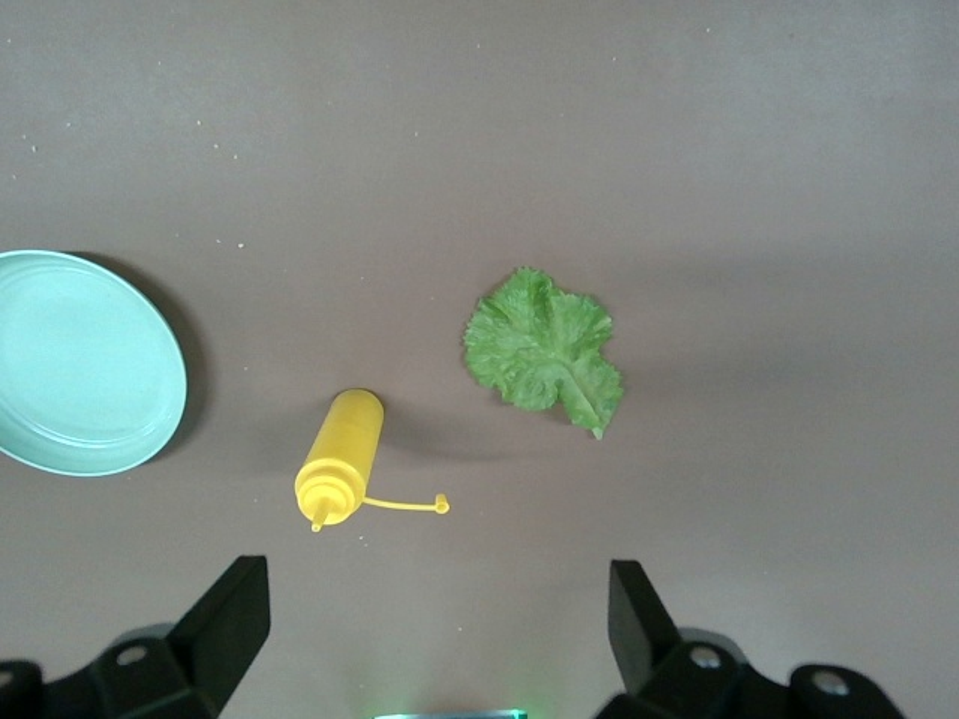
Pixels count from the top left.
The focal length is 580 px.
**Question:** Looking from the camera, where would a wedge on the yellow squeeze bottle located at (334, 472) stop it from drifting sideways into the leaf, right or left?
**Answer:** Right.

**Question:** To give the leaf more sideways clearance from the yellow squeeze bottle located at (334, 472), which way should the leaf be slid in the image, right or left?
**Answer:** Right.

